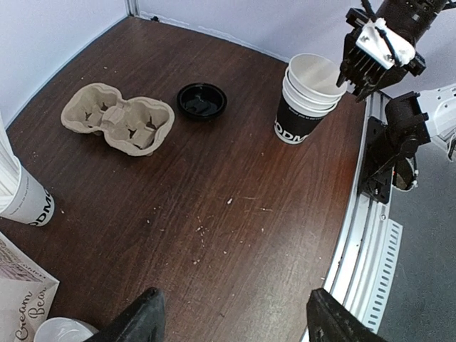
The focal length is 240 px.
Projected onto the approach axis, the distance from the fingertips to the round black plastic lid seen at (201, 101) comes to 38 centimeters.
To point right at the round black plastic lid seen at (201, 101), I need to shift 6 centimeters left and 4 centimeters up.
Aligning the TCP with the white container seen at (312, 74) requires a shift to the right.
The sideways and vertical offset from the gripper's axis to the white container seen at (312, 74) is 12 centimeters right and 9 centimeters up.
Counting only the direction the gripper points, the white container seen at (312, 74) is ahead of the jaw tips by 31 centimeters.
